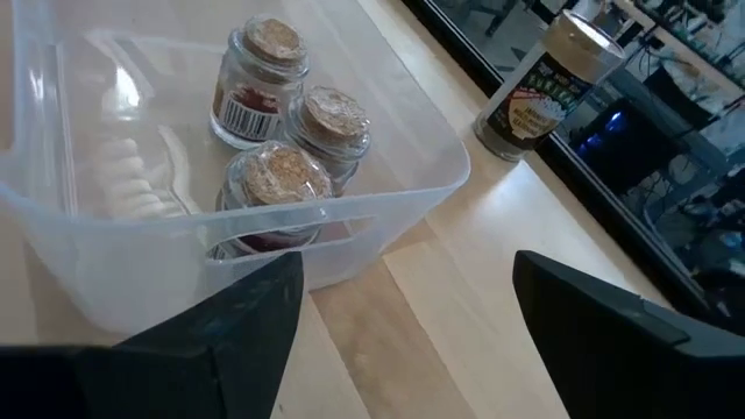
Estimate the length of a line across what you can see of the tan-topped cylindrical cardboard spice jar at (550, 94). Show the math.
Actual size ~ 5.4 cm
Endpoints: (520, 64), (569, 112)
Size in pixels = sqrt((569 - 520)**2 + (112 - 64)**2) = 69 px
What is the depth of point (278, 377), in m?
0.089
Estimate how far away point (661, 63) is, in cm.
256.5
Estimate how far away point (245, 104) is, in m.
0.184
